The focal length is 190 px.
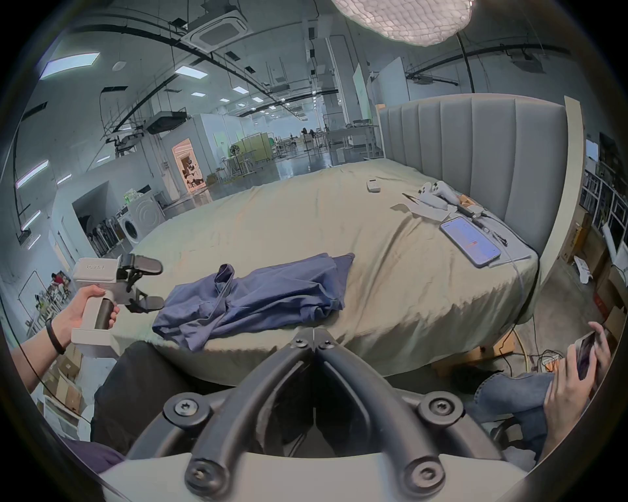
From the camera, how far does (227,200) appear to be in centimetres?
109.6

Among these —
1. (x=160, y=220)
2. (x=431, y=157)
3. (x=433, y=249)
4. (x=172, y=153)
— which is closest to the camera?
(x=433, y=249)

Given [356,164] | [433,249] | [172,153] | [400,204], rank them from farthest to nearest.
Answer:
[172,153] → [356,164] → [400,204] → [433,249]

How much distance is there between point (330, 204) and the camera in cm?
63.2

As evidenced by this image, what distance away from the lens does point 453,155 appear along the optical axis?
47.1 cm

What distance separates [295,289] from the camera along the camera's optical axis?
292 millimetres

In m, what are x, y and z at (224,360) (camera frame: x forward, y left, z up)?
(0.269, 0.159, -0.194)

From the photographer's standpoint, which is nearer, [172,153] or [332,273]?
[332,273]

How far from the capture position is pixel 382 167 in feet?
2.976

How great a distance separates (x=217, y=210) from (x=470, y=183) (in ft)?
3.872

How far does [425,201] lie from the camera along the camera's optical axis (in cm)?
50.4

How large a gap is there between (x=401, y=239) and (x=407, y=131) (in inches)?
26.94

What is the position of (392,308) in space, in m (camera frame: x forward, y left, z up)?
(0.262, -0.120, -0.088)

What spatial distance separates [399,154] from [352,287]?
0.923 meters

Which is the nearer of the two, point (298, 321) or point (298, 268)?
point (298, 321)

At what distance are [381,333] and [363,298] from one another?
67 mm

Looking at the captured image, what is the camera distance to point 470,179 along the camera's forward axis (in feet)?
1.423

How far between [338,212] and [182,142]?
26.595 ft

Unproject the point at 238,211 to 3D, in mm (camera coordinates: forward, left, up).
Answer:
(817, 358, 187)

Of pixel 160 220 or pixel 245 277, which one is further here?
pixel 160 220

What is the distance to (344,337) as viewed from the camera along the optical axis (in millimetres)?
251

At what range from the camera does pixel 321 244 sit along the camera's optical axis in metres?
0.446

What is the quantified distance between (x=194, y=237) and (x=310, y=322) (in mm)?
696
